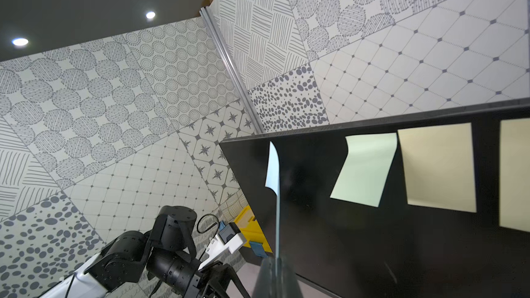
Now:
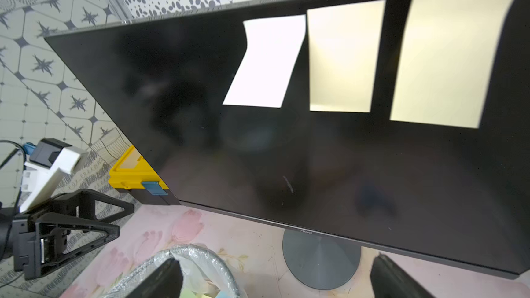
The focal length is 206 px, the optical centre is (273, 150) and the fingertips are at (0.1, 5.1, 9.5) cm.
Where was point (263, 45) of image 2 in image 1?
[362, 153]
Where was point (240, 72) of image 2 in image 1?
[343, 172]
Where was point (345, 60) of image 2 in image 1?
[439, 167]
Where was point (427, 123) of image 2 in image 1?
out of view
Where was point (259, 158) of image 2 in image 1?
[357, 239]
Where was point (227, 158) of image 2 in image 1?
[321, 230]
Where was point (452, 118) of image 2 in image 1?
out of view
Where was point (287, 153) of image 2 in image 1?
[387, 239]
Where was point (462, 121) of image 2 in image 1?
out of view
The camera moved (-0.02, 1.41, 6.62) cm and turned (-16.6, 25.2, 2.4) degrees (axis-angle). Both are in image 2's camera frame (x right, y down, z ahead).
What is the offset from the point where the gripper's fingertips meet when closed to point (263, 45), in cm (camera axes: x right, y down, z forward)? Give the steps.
Same point in image 1: (362, 153)
Lens distortion: small, but non-square pixels can throw off triangulation
Depth by eye ≈ 17.5 cm
Right of the camera ≈ -0.9 cm
Down from the camera ≈ -8.3 cm
Offset = (right, down, depth) - fingertips = (-0.9, -8.3, 17.5) - (0.1, 5.1, 9.5) = (-1.0, -13.4, 8.0) cm
Between the fingers? no
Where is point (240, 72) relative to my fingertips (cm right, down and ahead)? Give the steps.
Same point in image 1: (343, 172)
Lens distortion: small, but non-square pixels can throw off triangulation
Depth by eye ≈ 17.3 cm
Right of the camera ≈ -2.8 cm
Down from the camera ≈ -6.1 cm
Offset = (right, down, depth) - fingertips = (-2.8, -6.1, 17.3) - (0.1, 5.1, 9.5) = (-2.9, -11.2, 7.8) cm
Between the fingers? no
